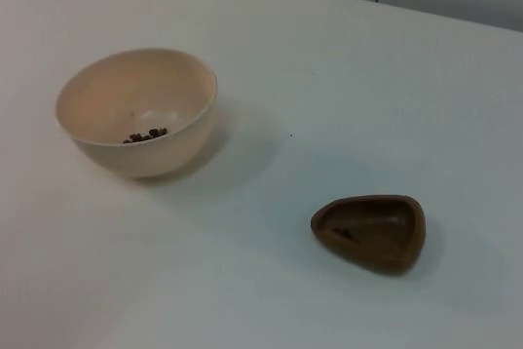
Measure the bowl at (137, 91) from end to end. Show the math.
Real span ≈ 13.7 cm
Edges: (56, 113), (209, 113)
Span in pixels = 209 - 56 = 153 px
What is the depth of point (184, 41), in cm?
72.5
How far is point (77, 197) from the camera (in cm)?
55.6
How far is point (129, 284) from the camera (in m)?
0.49
